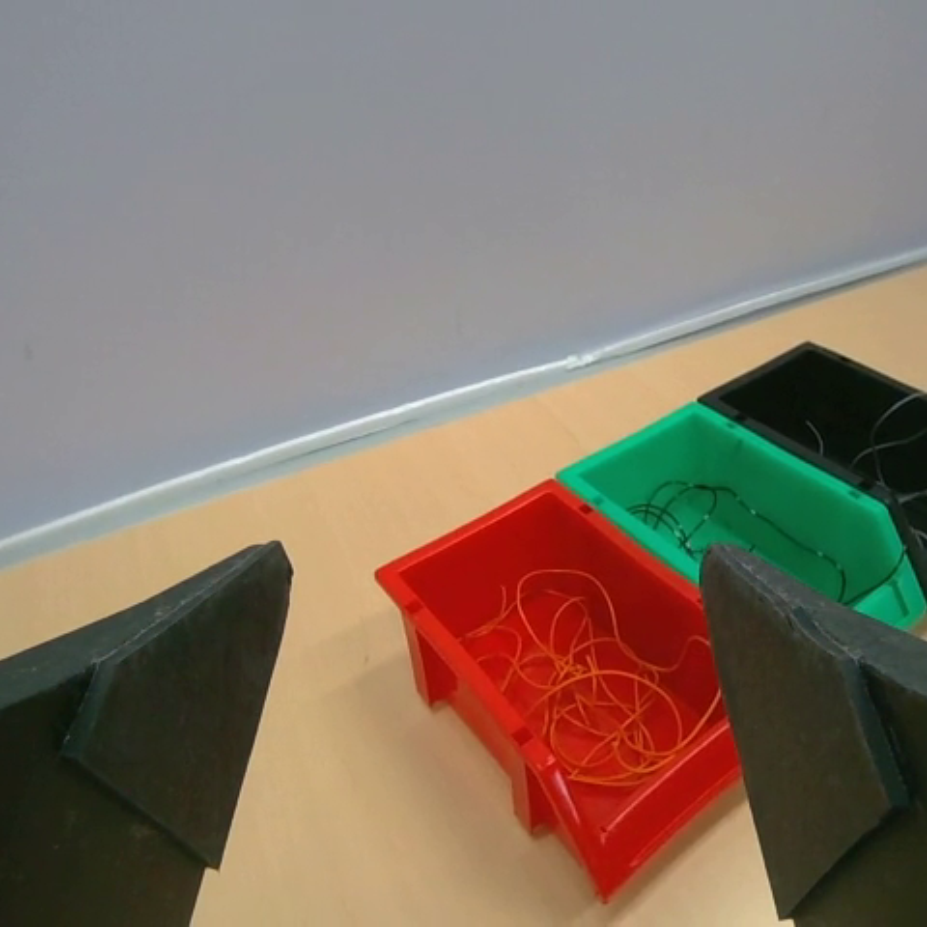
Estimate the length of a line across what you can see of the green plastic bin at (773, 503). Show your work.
True size ≈ 19.5 cm
Edges: (612, 445), (919, 616)
Size in pixels = √((919 − 612)² + (616 − 445)²) = 351 px
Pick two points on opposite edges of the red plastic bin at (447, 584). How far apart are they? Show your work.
True size ≈ 18.2 cm
Edges: (466, 526), (694, 813)
Size in pixels = √((694 − 466)² + (813 − 526)²) = 367 px
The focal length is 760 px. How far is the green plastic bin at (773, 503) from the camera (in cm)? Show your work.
Distance from the camera = focal length × true size ÷ size in pixels = 760 × 19.5 ÷ 351 = 42.2 cm
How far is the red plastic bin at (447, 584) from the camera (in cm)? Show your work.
Distance from the camera = focal length × true size ÷ size in pixels = 760 × 18.2 ÷ 367 = 37.7 cm
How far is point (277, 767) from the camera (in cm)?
38.9
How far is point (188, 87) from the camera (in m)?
0.45
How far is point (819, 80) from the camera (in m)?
0.66
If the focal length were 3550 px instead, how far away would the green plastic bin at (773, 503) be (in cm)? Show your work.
Distance from the camera = focal length × true size ÷ size in pixels = 3550 × 19.5 ÷ 351 = 197.2 cm
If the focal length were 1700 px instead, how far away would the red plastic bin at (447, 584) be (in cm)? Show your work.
Distance from the camera = focal length × true size ÷ size in pixels = 1700 × 18.2 ÷ 367 = 84.3 cm
